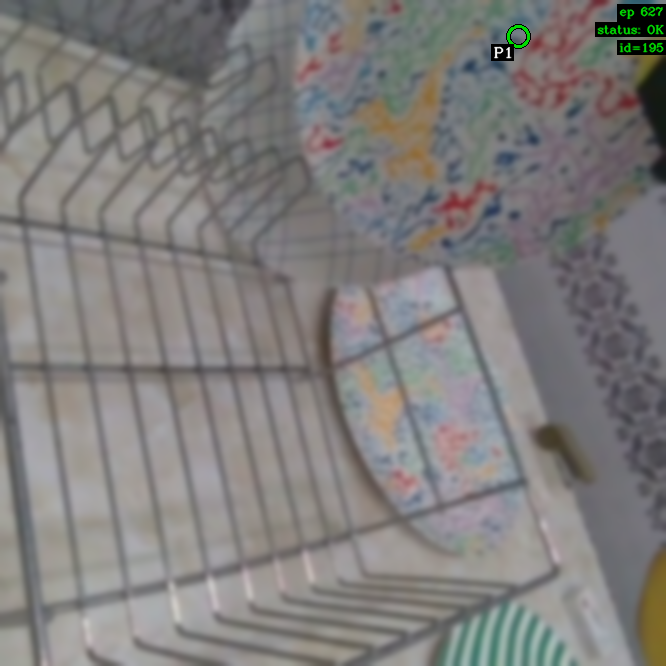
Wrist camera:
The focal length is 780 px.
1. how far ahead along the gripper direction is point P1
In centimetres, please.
32.0 centimetres
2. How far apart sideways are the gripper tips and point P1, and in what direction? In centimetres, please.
Right 12.7 centimetres
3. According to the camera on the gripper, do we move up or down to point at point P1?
Up
